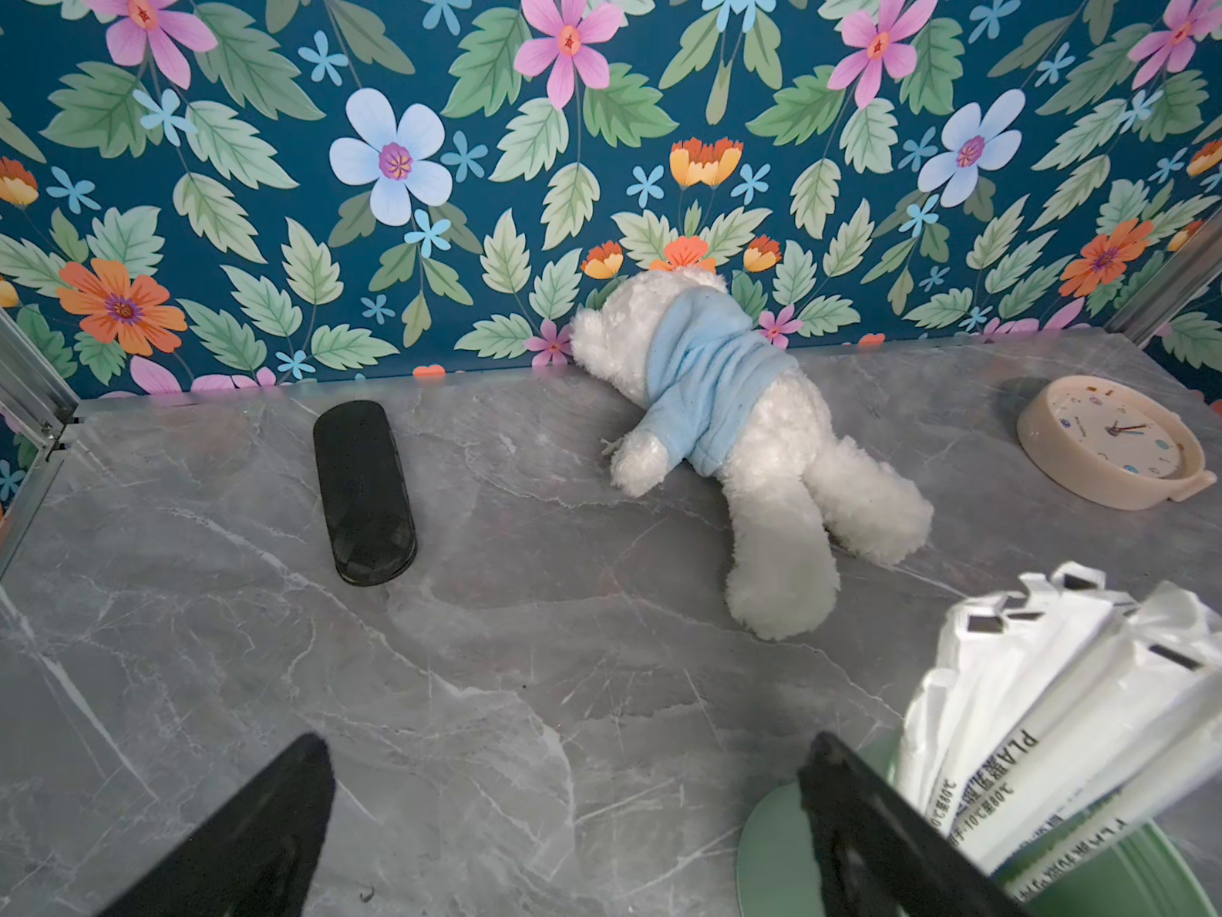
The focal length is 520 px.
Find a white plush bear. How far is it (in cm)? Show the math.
Pixel: (798, 477)
Endpoints: (602, 306), (834, 562)
Size in the image = sqrt((834 - 602)**2 + (562 - 306)**2) = 345 px
Real size ~ 25.6 cm
Depth = focal length * real size / size in the image = 520 * 25.6 / 345 = 38.6 cm
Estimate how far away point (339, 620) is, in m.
0.366
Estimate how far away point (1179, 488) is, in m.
0.440
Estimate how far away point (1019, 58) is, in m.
0.412
